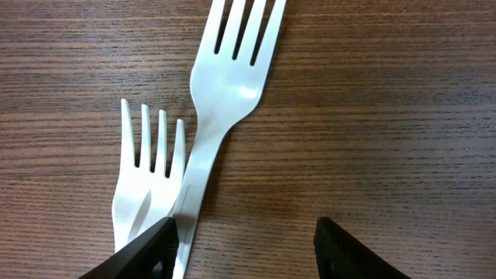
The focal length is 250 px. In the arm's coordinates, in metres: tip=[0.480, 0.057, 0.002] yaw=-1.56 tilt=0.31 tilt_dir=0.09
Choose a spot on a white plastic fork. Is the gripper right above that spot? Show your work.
White plastic fork: at (147, 191)
Where the gripper would land: (247, 214)
Error right in the image ≈ -0.042 m
Error up in the image ≈ 0.010 m
Image right, in the arm's axes = (cos(yaw), sin(yaw)) = (cos(-1.56), sin(-1.56)) = (0.011, -1.000)
Image up, in the arm's axes = (-sin(yaw), cos(yaw)) = (1.000, 0.011)
Move = error right * image right + error up * image up = -0.042 * (0.011, -1.000) + 0.010 * (1.000, 0.011) = (0.010, 0.042) m
Target = tip + move = (0.480, 0.057) + (0.010, 0.042) = (0.490, 0.099) m
Length of the move = sqrt(0.010^2 + 0.042^2) = 0.043 m
Lined up (within 0.02 m)? 0.043 >= 0.02, so no
